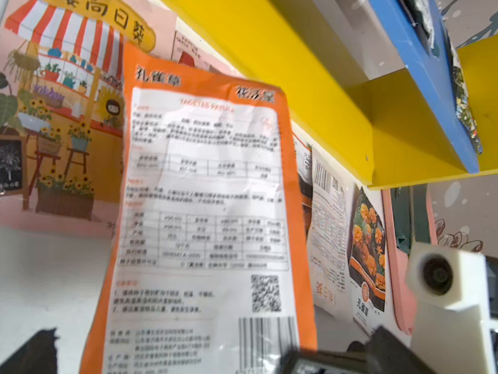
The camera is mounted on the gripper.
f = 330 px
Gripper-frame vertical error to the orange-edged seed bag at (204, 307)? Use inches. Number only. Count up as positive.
-1.4
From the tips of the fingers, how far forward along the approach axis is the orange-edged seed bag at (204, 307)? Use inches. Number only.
1.6
